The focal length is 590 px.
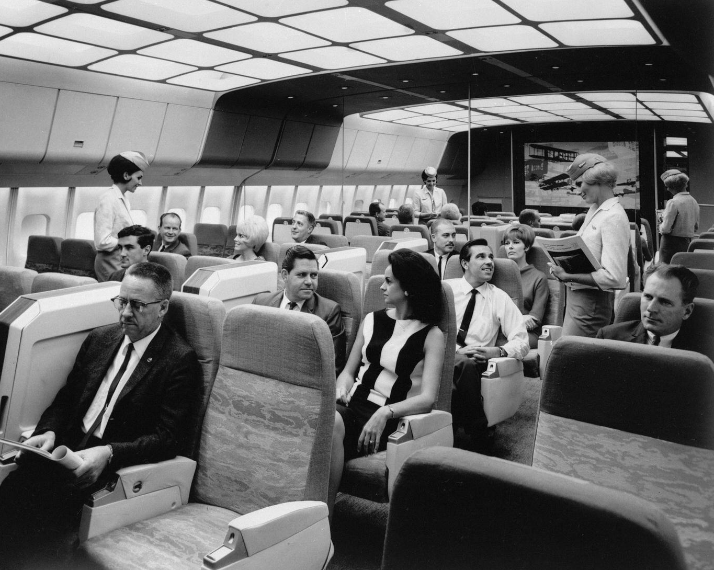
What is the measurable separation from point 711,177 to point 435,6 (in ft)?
12.7

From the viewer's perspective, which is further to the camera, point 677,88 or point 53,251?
point 677,88

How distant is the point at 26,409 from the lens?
2328 millimetres

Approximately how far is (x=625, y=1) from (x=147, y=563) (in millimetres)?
5988

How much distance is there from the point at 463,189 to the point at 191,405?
54.5 feet

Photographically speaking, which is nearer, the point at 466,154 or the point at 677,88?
the point at 677,88

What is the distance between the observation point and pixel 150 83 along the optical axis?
9413 millimetres

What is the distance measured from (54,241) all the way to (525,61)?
647cm

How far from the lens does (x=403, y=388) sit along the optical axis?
2.91 meters

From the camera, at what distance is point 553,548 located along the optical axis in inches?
30.4

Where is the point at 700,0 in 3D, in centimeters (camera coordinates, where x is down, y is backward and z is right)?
(-243, -507, 293)

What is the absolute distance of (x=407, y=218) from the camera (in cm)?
915

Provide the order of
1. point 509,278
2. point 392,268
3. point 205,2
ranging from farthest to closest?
1. point 205,2
2. point 509,278
3. point 392,268

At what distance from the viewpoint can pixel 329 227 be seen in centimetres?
963

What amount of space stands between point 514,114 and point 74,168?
8.68 meters

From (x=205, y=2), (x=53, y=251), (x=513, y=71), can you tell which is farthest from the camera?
(x=513, y=71)

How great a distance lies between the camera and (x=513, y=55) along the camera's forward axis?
7811 millimetres

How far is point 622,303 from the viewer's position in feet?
8.91

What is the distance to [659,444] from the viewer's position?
163cm

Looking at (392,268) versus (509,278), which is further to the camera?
(509,278)

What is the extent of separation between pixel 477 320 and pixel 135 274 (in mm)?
2350

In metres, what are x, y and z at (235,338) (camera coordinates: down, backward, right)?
(0.21, -2.32, -0.48)

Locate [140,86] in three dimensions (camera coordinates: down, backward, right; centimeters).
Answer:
(-310, -927, -338)
